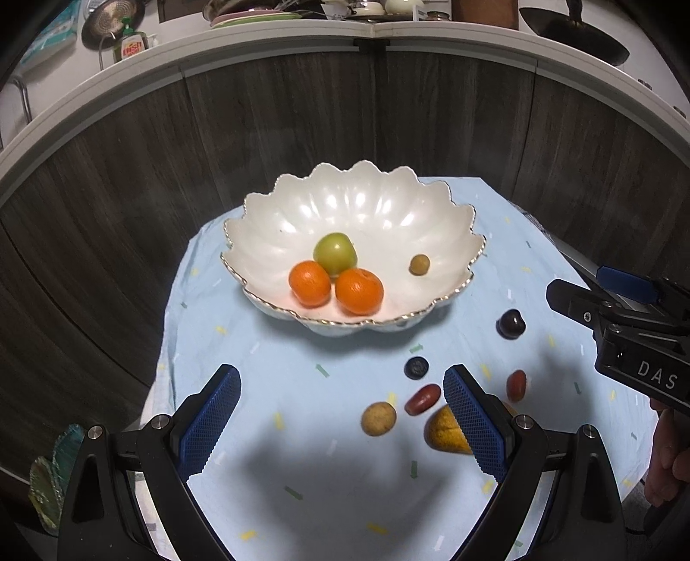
- If I'm looking through this camera, how far away is the surface at (358, 126), in mm?
- The surface at (358, 126) lies at roughly 563 millimeters from the camera.
- Check the photo: how much farther is the surface at (392, 193) than the surface at (500, 325), in mm?
- Compared with the surface at (500, 325), the surface at (392, 193) is farther from the lens by 117 millimeters.
- Let me know whether the surface at (528, 373) is farther from the camera than 300 millimeters.
- no
- Depth estimate for the surface at (381, 271), please. Answer in mm.
- The camera sees the surface at (381, 271) at a depth of 299 millimeters.
